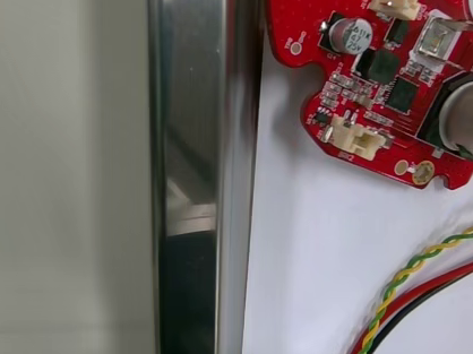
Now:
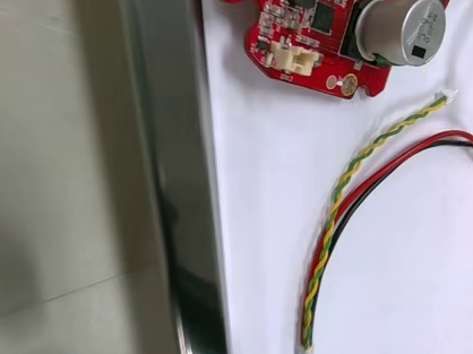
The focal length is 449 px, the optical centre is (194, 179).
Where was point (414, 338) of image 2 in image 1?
out of view
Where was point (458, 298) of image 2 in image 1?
out of view
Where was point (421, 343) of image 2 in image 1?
out of view
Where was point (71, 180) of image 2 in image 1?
out of view
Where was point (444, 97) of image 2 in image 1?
out of view
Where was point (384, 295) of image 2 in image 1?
out of view
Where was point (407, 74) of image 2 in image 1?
out of view
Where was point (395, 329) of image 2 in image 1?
out of view
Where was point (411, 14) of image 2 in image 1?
out of view
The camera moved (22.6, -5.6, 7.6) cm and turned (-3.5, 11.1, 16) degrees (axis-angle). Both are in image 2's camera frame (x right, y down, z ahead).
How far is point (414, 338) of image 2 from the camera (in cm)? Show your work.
Same point in image 1: out of view, so can't triangulate
Estimated depth ~ 18.2 cm
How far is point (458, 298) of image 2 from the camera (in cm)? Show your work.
Same point in image 1: out of view, so can't triangulate
Estimated depth ~ 18.5 cm
